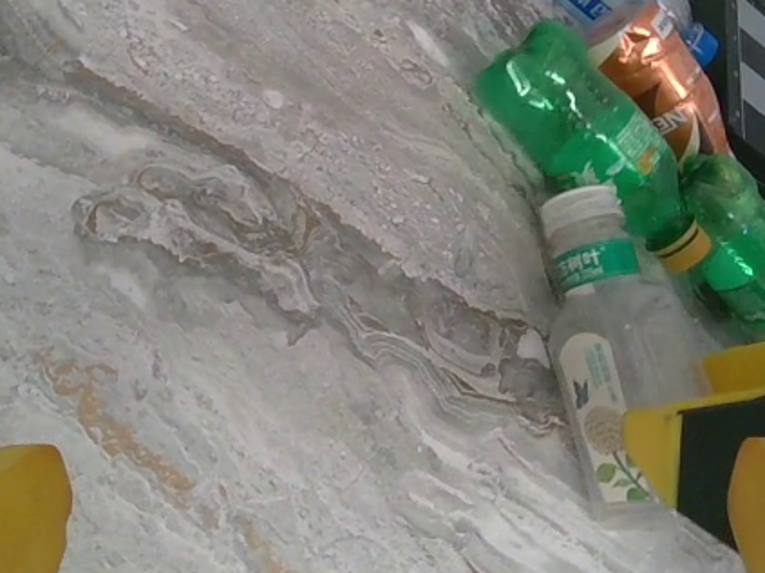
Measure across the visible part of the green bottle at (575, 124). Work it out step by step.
True size ≈ 14.1 cm
Opposite edges: (512, 49), (674, 241)
Apparent size = √((674 − 512)² + (241 − 49)²) = 251 px
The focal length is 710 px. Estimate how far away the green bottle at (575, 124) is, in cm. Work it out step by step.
Depth = focal length × true size / apparent size = 710 × 14.1 / 251 = 39.9 cm
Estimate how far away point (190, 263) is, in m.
0.28
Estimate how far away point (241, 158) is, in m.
0.31
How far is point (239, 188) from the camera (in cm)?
30.6
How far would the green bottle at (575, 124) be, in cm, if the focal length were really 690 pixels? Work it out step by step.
Depth = focal length × true size / apparent size = 690 × 14.1 / 251 = 38.8 cm
